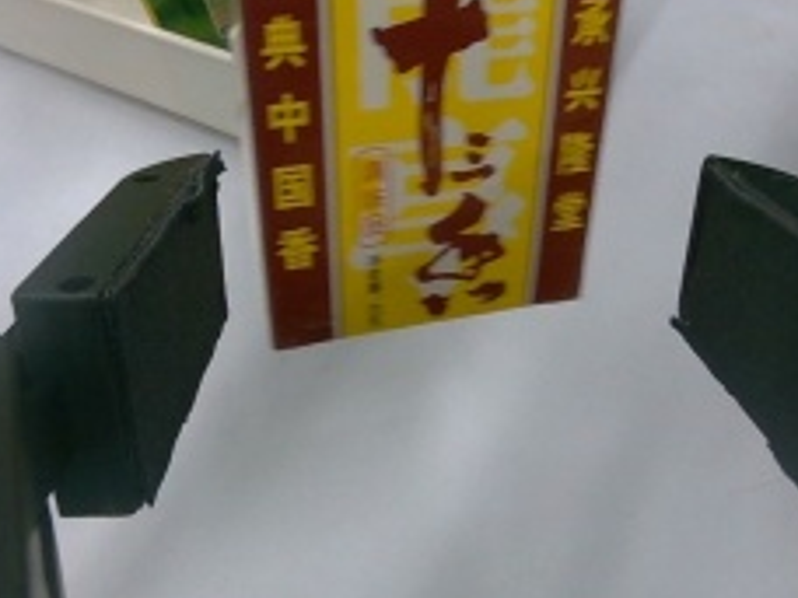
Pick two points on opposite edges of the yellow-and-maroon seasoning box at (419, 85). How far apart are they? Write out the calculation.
True size ≈ 5.6 cm
Opposite edges: (250, 85), (607, 85)
Size in the image = 607 − 250 = 357 px
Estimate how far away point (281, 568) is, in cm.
18.9
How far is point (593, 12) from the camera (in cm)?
11.5
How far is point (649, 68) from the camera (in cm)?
30.7
